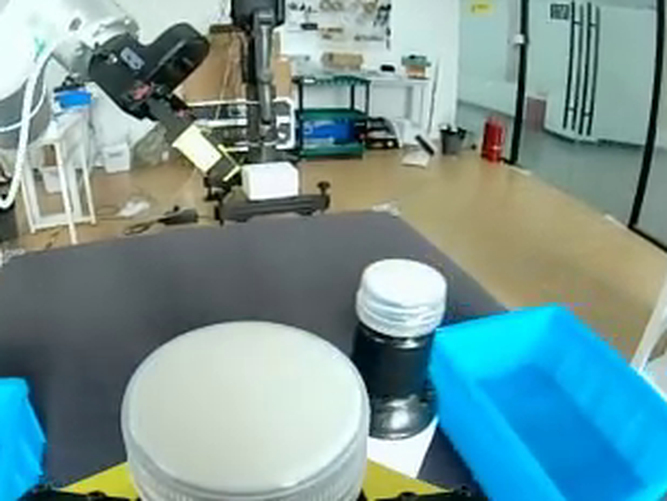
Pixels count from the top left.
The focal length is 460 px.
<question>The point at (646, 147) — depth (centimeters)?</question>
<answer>About 279.8 cm.</answer>
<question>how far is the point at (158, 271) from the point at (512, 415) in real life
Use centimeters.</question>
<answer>About 47.6 cm.</answer>
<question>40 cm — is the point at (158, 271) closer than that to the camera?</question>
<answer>No.</answer>
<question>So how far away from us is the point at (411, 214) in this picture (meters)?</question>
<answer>About 2.916 m.</answer>
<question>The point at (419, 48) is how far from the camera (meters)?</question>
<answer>About 4.517 m.</answer>
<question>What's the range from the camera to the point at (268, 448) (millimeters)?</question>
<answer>About 68 mm.</answer>
